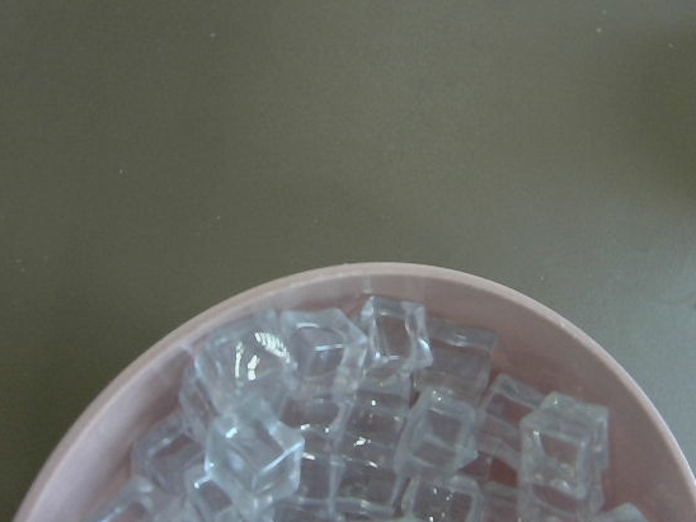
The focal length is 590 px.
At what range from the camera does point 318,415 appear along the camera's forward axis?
18.9cm

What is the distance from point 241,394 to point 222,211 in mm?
104

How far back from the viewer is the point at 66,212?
0.240 metres

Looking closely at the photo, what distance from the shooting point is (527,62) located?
12.18 inches

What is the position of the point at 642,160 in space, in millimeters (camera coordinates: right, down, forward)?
(157, -54, 317)

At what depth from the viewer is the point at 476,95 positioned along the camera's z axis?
298 millimetres

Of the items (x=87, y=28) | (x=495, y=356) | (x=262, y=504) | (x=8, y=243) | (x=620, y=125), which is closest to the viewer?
(x=262, y=504)

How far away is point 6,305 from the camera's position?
229mm

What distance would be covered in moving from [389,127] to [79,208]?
14.5cm

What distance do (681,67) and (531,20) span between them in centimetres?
9.5

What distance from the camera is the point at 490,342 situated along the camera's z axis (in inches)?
8.38

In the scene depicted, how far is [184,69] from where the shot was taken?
262 millimetres

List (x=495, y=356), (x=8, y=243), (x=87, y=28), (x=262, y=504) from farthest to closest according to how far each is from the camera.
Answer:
(x=87, y=28), (x=8, y=243), (x=495, y=356), (x=262, y=504)

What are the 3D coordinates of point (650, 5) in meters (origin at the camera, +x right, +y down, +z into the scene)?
(0.174, -0.147, 0.337)

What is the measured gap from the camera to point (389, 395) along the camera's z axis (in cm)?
19.6

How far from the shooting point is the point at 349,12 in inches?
11.34

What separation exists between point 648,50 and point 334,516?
0.300 meters

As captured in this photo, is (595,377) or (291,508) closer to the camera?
(291,508)

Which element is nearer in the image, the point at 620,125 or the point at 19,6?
the point at 19,6

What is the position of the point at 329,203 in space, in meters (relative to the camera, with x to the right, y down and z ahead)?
(-0.009, -0.026, 0.269)

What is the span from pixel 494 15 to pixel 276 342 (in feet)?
0.733

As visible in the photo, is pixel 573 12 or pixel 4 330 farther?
pixel 573 12
